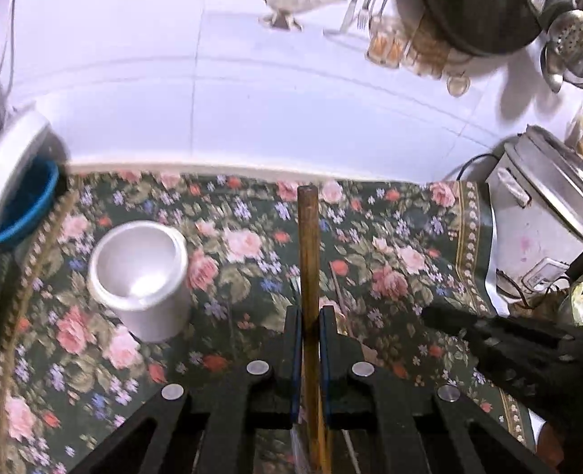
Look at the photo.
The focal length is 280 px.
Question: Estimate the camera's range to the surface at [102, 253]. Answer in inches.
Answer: 8.2

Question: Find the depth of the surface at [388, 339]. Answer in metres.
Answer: 0.299

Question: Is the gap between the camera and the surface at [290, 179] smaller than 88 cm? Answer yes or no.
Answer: Yes

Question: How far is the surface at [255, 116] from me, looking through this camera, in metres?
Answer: 0.364

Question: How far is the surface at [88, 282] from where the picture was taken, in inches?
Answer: 10.6

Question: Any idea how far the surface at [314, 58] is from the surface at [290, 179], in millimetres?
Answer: 194

